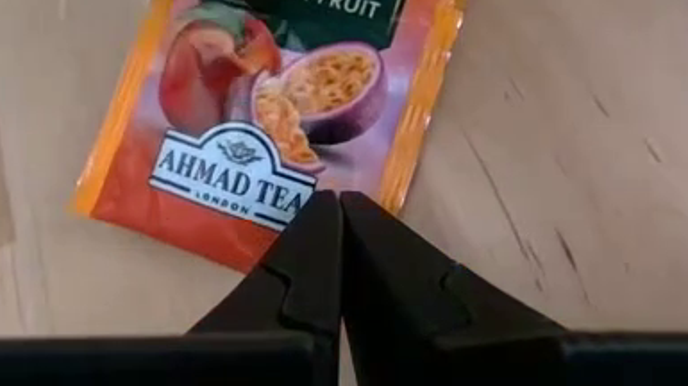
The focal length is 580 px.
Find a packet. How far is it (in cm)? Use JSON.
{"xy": [270, 109], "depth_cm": 11.5}
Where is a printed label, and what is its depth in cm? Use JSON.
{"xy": [218, 168], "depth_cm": 11.5}
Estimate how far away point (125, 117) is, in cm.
12.3
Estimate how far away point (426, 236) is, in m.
0.109
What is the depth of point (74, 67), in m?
0.152
